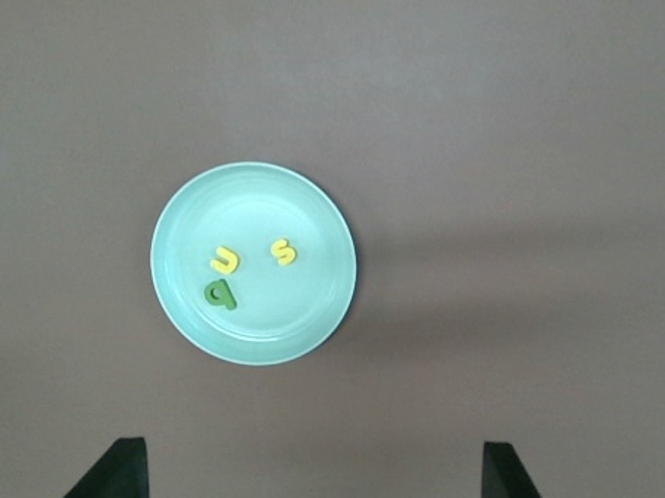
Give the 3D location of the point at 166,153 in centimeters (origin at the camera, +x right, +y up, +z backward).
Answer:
(-16.2, 9.4, -56.5)

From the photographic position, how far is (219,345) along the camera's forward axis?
1.889 ft

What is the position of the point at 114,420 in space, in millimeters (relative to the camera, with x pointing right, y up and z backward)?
(-235, -186, -622)

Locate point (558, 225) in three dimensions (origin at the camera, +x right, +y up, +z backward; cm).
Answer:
(21.5, 2.2, -53.1)

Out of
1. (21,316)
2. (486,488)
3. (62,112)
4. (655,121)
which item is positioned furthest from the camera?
(21,316)

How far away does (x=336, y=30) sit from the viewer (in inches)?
20.71

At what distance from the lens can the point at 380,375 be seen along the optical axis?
576 mm

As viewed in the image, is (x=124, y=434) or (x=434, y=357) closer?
(x=434, y=357)

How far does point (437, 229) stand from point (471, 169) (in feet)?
0.21

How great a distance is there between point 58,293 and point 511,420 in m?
0.48

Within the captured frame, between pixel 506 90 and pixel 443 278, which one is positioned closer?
pixel 506 90

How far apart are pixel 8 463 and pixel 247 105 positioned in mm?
480

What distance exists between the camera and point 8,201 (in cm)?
59.2

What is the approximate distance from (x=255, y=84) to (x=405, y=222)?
194mm

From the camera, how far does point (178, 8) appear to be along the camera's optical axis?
0.54m

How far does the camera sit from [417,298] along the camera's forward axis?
55.9 centimetres

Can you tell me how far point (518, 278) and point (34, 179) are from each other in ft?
1.61

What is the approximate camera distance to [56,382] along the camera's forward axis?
0.62 m

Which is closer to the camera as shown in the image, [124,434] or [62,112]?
[62,112]

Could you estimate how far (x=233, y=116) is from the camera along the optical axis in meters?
0.55

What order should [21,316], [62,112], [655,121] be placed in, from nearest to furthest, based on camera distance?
1. [655,121]
2. [62,112]
3. [21,316]

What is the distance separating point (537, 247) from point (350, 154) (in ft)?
0.66

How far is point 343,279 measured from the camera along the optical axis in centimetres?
54.9
